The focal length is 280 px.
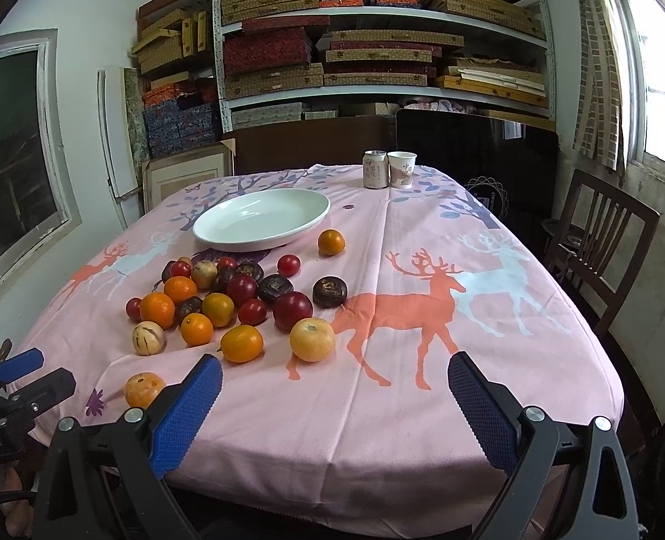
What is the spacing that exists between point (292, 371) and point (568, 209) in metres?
0.948

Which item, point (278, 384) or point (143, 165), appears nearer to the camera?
point (278, 384)

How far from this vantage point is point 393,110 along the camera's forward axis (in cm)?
133.6

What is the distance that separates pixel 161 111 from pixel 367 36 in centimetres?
129.8

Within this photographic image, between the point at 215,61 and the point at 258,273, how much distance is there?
1.489 meters

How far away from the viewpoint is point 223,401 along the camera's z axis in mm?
202

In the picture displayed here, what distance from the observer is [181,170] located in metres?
1.384

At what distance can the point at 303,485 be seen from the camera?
0.508ft

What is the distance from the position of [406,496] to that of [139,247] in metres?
0.605

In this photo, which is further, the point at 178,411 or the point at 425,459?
the point at 425,459

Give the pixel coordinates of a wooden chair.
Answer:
(604, 249)

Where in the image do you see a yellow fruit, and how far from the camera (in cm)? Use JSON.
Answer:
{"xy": [312, 339], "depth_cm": 23.6}

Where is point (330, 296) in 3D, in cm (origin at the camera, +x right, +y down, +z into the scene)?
(-0.2, 2.9, 30.6)

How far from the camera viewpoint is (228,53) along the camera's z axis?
40.82 inches

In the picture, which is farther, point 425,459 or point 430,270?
point 430,270

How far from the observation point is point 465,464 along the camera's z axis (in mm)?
141

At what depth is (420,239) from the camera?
1.388 feet

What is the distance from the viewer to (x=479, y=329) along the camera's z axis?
10.09 inches

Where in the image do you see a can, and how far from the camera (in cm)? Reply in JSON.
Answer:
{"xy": [374, 169], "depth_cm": 64.7}

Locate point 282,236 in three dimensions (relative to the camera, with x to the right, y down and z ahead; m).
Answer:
(-0.072, -0.048, 0.400)

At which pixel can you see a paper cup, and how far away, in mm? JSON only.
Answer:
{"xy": [400, 169], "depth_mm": 633}
